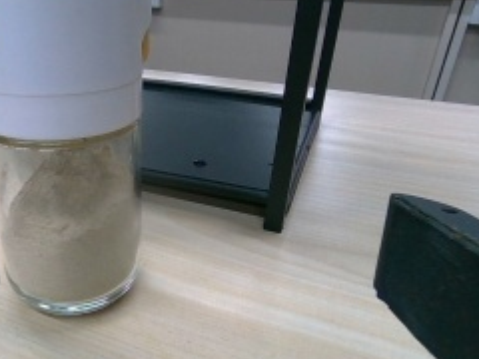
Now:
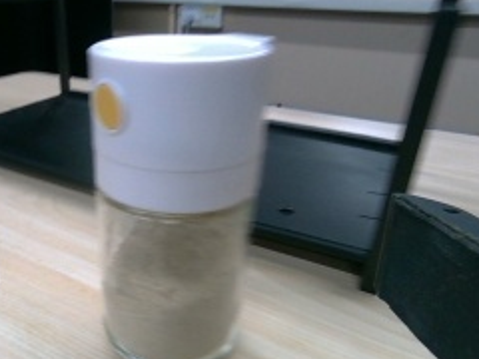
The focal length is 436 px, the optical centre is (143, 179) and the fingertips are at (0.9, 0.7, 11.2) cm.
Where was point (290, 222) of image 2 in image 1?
[202, 172]
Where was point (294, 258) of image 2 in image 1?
[206, 206]
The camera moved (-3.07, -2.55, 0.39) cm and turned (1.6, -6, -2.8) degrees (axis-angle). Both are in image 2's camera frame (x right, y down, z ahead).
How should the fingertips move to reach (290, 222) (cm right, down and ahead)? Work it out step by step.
In image 1: (202, 172)
Lens distortion: small
Corrected for the turn = (202, 172) rotated by (-1.6, 6, 2.8) degrees = (249, 188)
Shift in x = 249 − 290 = -41 px
Pixels from centre = 249 − 143 = 106 px
Depth = (focal length × move right − pixels from centre × move ahead) ÷ shift = (436 × (-3.07) − 106 × 0.39) ÷ (-41) = (-1338.52 − 41.34) ÷ (-41) = -1379.86 ÷ (-41) = 33.7 cm
Right of the camera = (x − centre x) × depth ÷ focal length = (290 − 143) × 33.7 ÷ 436 = 11.4 cm
Down from the camera = (y − centre y) × depth ÷ focal length = (222 − 179) × 33.7 ÷ 436 = 3.3 cm
Offset = (right, down, depth) − fingertips = (11.4, 3.3, 33.7) − (0.9, 0.7, 11.2) = (10.5, 2.6, 22.5) cm
Between the fingers? no
